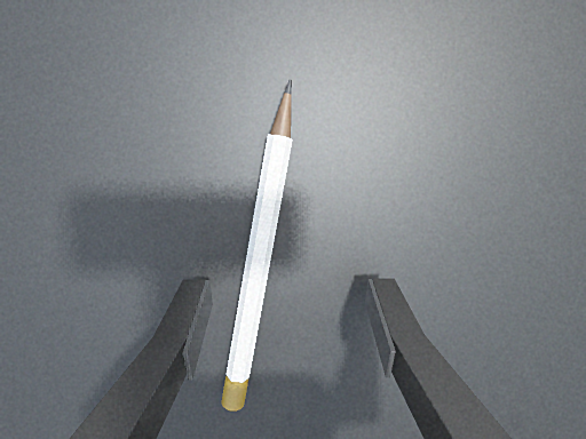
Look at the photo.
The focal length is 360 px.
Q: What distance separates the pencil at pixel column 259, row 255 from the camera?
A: 12.8 cm
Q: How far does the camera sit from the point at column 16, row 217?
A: 12.8 cm
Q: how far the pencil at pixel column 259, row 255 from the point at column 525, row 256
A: 10.8 cm
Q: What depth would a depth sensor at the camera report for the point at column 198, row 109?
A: 12.8 cm
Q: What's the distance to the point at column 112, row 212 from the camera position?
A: 13.0 cm
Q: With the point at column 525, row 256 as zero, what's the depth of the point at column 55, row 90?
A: -2.1 cm
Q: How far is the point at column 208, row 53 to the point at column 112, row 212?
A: 6.7 cm
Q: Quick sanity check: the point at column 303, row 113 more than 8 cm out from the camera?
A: yes
